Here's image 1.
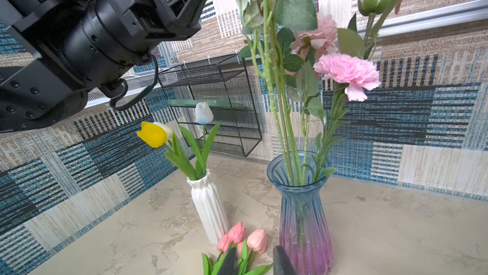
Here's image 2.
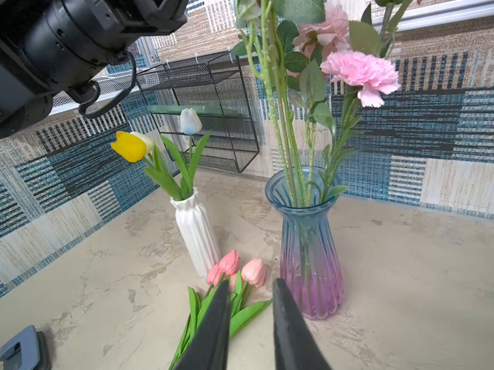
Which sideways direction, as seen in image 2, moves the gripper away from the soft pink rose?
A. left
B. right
A

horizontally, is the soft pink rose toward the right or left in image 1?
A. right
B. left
A

